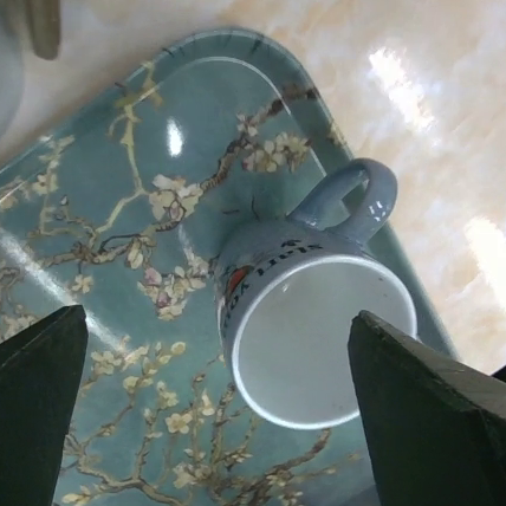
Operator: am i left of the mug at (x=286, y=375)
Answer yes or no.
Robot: yes
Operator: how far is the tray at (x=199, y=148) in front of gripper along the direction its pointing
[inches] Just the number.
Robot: 4.2
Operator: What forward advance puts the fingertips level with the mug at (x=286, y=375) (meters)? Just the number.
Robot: 0.007
